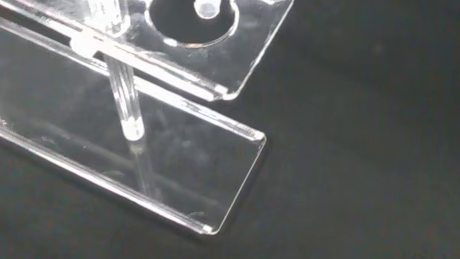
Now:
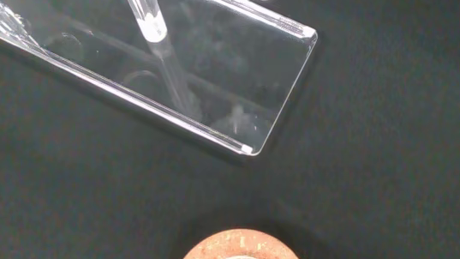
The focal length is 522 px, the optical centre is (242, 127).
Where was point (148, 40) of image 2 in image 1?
[127, 138]
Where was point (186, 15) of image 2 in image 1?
[160, 120]
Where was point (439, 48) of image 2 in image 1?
[360, 152]
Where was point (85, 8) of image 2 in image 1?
[76, 112]
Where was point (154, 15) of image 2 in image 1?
[135, 119]
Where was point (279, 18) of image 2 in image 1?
[236, 124]
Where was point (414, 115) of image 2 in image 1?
[342, 203]
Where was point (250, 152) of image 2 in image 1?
[210, 231]
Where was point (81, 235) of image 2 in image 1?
out of view
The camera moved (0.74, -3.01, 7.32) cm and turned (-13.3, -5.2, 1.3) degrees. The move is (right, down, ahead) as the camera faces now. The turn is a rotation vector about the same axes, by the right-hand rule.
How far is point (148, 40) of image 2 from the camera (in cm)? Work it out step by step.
Match in image 1: (127, 138)
Lens distortion: small
Without the rotation = (127, 138) rotated by (13.3, 5.2, -1.3) degrees = (173, 18)
Shift in x = 173 − 148 = 25 px
Pixels from centre = 173 − 242 = -69 px
Depth = (focal length × move right − pixels from centre × move ahead) ÷ shift = (522 × 0.74 − (-69) × 7.32) ÷ 25 = (386.28 − (-505.08)) ÷ 25 = 891.36 ÷ 25 = 35.7 cm
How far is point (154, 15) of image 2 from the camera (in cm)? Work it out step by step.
Match in image 1: (135, 119)
Lens distortion: small
Without the rotation = (135, 119) rotated by (13.3, 5.2, -1.3) degrees = (180, -2)
Shift in x = 180 − 154 = 26 px
Pixels from centre = 180 − 242 = -62 px
Depth = (focal length × move right − pixels from centre × move ahead) ÷ shift = (522 × 0.74 − (-62) × 7.32) ÷ 26 = (386.28 − (-453.84)) ÷ 26 = 840.12 ÷ 26 = 32.3 cm
